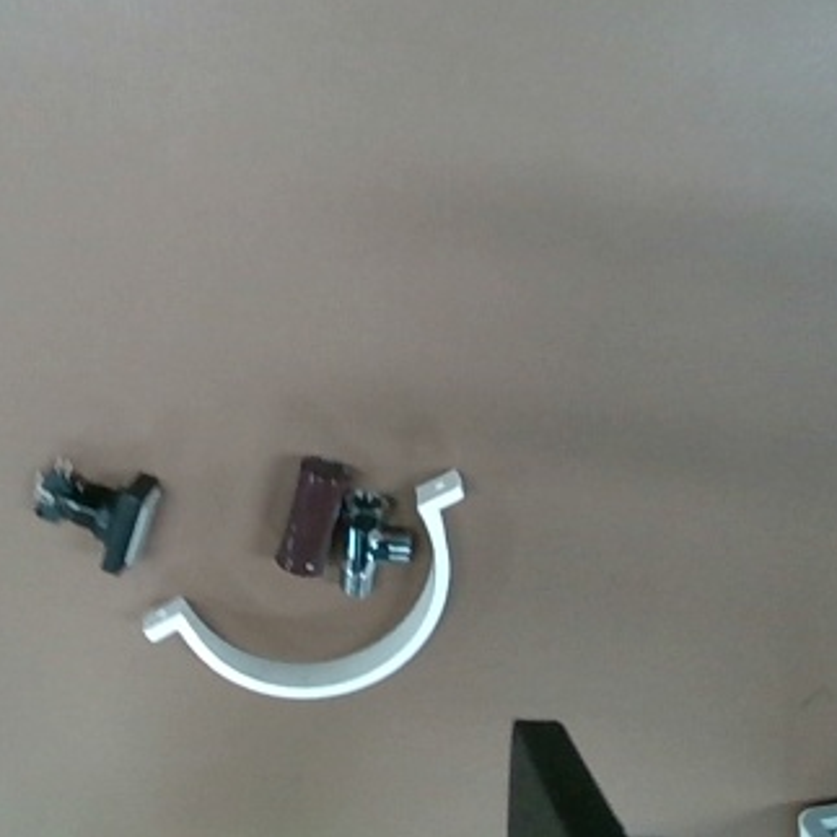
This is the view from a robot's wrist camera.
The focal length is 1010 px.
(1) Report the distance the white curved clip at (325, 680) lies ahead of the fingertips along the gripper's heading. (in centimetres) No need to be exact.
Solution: The white curved clip at (325, 680): 41 cm.
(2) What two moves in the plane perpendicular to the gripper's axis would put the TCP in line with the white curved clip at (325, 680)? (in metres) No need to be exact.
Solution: It's 0.04 m to the right and 0.14 m down in the gripper's frame.
